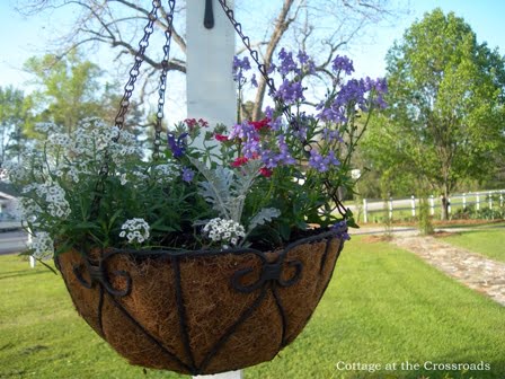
Judging from the image, the white flower at (223,231) is about 5.4 centimetres long.
The white flower at (223,231) appears at a camera distance of 100.5 centimetres.
The direct distance between the white flower at (223,231) and the metal scrollwork detail at (267,275) works out to 8.1 centimetres.
